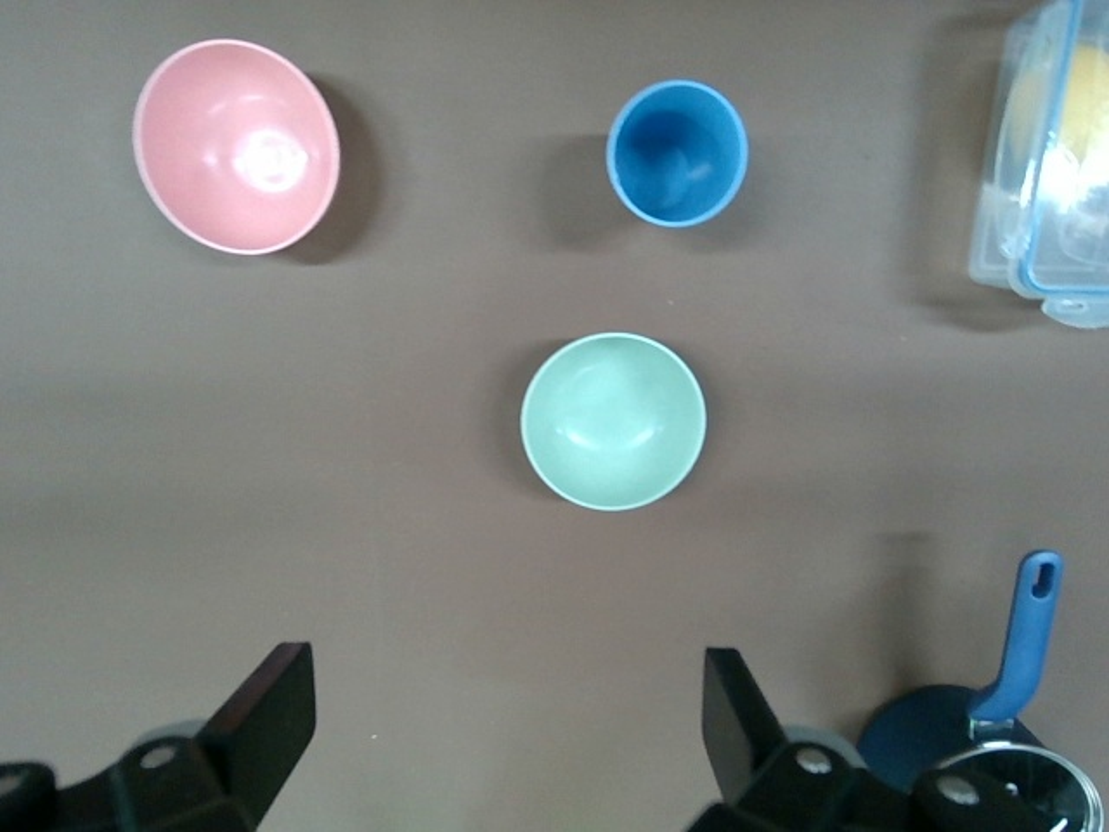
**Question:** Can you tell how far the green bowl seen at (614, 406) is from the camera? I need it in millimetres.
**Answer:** 540 mm

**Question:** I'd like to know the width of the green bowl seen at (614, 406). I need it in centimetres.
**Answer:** 13.9 cm

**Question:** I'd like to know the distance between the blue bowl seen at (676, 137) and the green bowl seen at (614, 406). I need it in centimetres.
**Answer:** 20.4 cm

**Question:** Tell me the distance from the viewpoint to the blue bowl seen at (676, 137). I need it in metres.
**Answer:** 0.470 m

